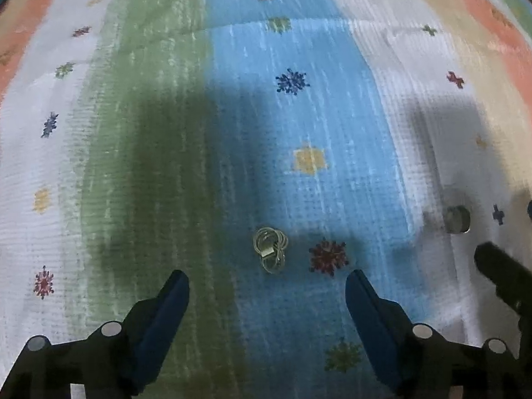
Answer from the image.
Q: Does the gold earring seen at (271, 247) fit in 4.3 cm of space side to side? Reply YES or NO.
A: YES.
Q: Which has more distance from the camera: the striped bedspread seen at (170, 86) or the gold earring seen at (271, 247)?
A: The striped bedspread.
